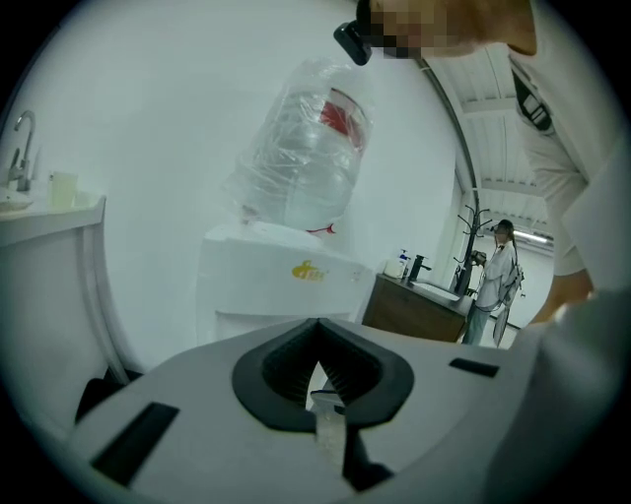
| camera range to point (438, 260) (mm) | 1338 |
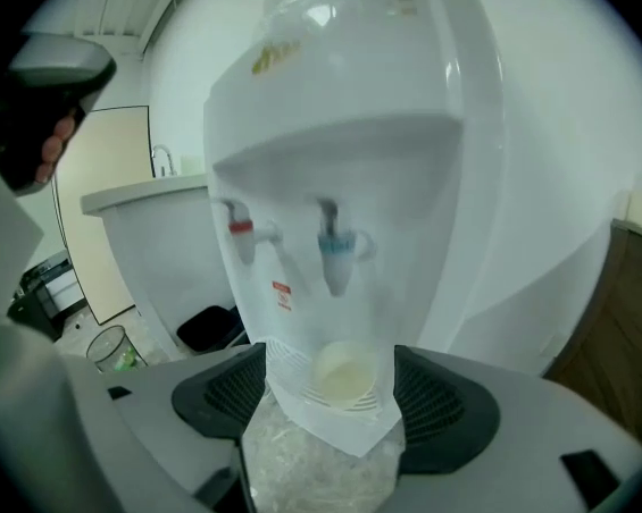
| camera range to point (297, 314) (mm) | 236 |
